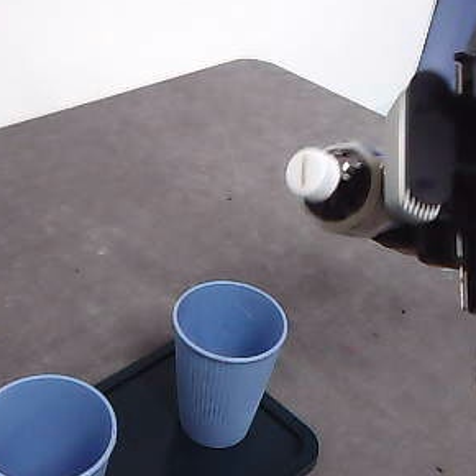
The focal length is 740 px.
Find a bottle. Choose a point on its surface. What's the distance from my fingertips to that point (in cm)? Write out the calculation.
Where the fingertips would meet: at (210, 368), depth: about 12.3 cm
Bottle: at (335, 179), depth: about 42.4 cm
Ahead = object depth - fingertip depth = 42.4 - 12.3 = 30.1 cm
Right of the fingertips: about 7.4 cm
Down from the fingertips: about -3.5 cm
Distance = sqrt(ahead^2 + right^2 + down^2) = sqrt(30.1^2 + 7.4^2 + (-3.5)^2) = 31.2 cm
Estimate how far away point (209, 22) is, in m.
1.158
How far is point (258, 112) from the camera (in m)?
1.099
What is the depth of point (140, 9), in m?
1.041
